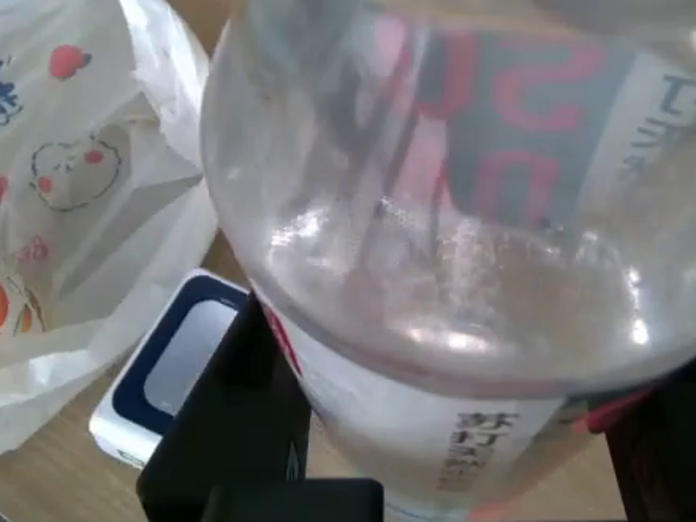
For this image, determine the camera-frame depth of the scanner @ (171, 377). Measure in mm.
311 mm
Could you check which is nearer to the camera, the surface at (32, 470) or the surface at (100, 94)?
The surface at (32, 470)
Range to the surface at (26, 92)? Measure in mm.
350 mm
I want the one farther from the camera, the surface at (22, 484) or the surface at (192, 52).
The surface at (192, 52)
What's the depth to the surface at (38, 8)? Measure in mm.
329 mm
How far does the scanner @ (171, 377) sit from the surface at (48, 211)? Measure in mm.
155 mm
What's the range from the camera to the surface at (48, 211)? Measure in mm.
370 mm
